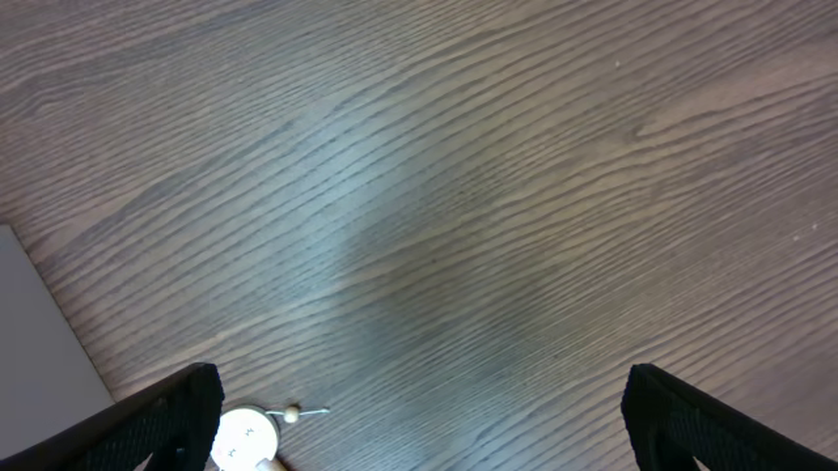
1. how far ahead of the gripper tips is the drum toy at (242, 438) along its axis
0.150 m.
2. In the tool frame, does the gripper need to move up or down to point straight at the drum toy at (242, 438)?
Down.
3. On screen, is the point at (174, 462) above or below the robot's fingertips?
Below.
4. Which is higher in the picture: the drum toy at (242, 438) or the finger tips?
The finger tips.
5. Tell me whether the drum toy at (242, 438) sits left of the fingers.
Yes.
